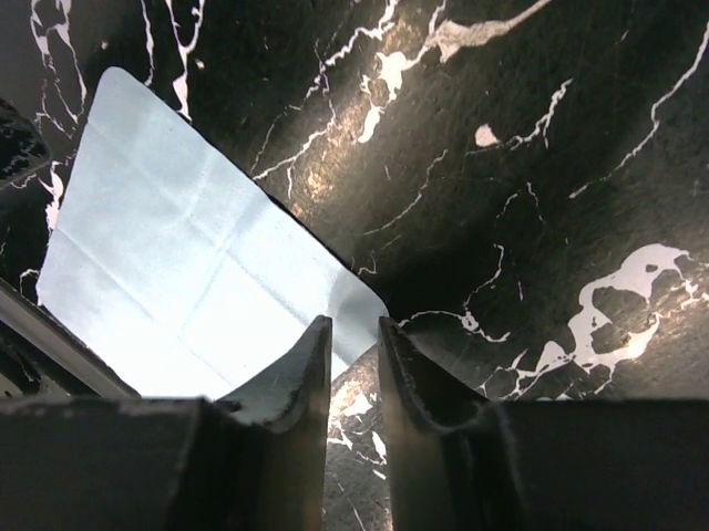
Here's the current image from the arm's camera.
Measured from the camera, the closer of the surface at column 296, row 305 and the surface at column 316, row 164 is the surface at column 316, row 164.
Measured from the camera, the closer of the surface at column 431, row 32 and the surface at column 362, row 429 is the surface at column 431, row 32.
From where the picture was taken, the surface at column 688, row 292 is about 11.4cm away.
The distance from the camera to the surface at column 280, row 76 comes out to 13.0cm.
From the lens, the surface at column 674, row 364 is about 12.3cm away.
